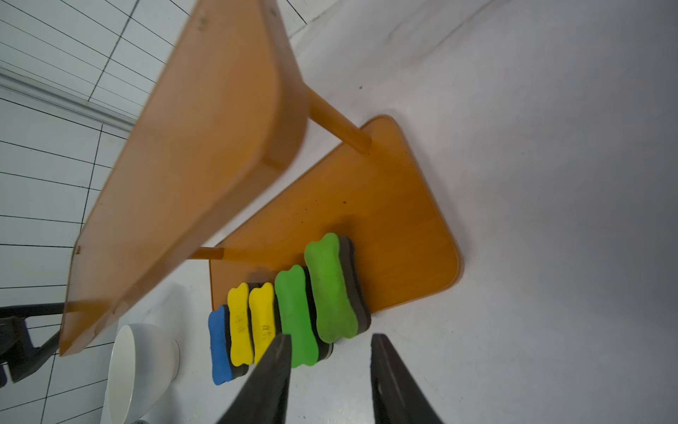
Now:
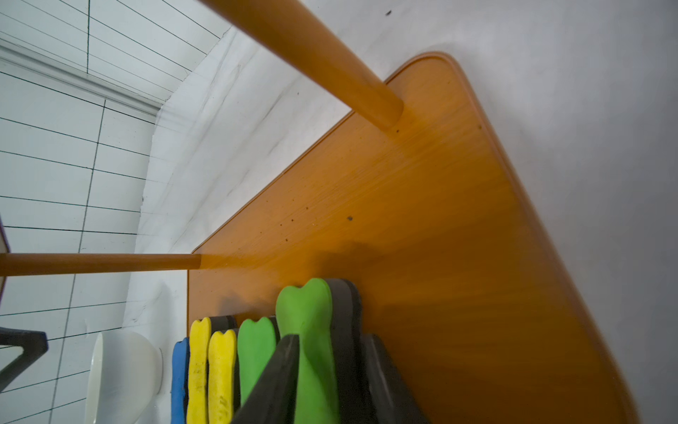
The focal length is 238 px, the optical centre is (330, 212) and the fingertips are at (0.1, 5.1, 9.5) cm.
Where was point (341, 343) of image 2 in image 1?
[345, 261]
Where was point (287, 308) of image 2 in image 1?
[312, 253]
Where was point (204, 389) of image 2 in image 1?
[247, 328]
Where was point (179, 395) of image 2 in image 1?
[221, 345]
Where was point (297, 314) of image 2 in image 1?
[319, 254]
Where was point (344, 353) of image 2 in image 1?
[347, 268]
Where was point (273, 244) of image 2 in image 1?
[292, 226]
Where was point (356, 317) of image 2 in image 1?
[351, 253]
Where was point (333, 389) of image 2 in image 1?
[342, 283]
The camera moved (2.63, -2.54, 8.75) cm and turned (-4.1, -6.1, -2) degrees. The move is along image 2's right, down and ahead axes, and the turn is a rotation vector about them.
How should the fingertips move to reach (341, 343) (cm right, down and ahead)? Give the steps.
In image 1: (345, 261)
Lens distortion: small
Corrected for the turn = (345, 261) rotated by (4.1, 6.1, 2) degrees = (369, 245)
Shift in y = 245 - 343 = -98 px
Pixels from centre = 245 - 212 = 33 px
Depth = (focal length × move down - pixels from centre × move ahead) / shift = (238 × (-2.54) - 33 × 8.75) / (-98) = (-604.52 - 288.75) / (-98) = -893.27 / (-98) = 9.1 cm
Right of the camera ≈ 0.4 cm
Down from the camera ≈ 4.7 cm
From the fingertips = (right, down, depth) - fingertips = (0.4, 4.7, 9.1) - (0.1, 5.1, 9.5) = (0.3, -0.4, -0.4) cm
Between the fingers? yes
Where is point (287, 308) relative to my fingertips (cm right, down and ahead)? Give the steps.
In image 1: (312, 253)
Lens distortion: small
Corrected for the turn = (312, 253) rotated by (4.1, 6.1, 2) degrees = (336, 235)
Shift in y = 235 - 308 = -73 px
Pixels from centre = 235 - 212 = 23 px
Depth = (focal length × move down - pixels from centre × move ahead) / shift = (238 × (-2.54) - 23 × 8.75) / (-73) = (-604.52 - 201.25) / (-73) = -805.77 / (-73) = 11.0 cm
Right of the camera ≈ -2.0 cm
Down from the camera ≈ 4.2 cm
From the fingertips = (right, down, depth) - fingertips = (-2.0, 4.2, 11.0) - (0.1, 5.1, 9.5) = (-2.1, -0.9, 1.5) cm
Between the fingers? no
